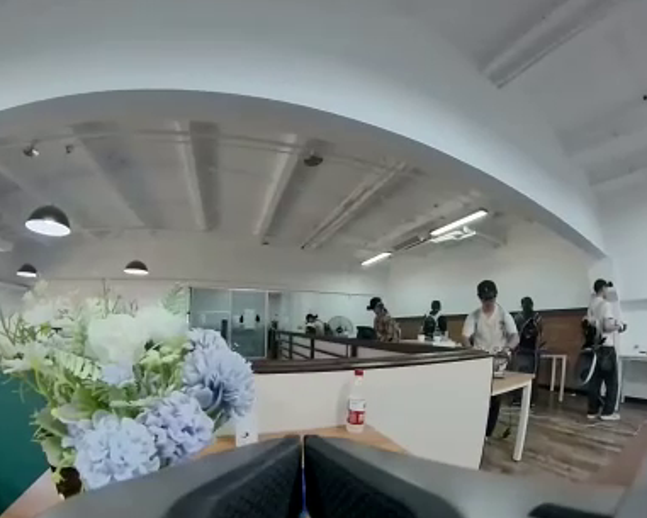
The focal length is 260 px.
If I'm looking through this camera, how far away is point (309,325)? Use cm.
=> 508.5 cm from the camera.
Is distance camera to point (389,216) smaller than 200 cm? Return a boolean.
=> false
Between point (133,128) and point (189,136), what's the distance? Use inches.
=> Around 25.5 in.
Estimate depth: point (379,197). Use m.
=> 4.197 m from the camera.
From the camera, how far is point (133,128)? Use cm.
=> Approximately 233.7 cm.
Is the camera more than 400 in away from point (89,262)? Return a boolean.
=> false
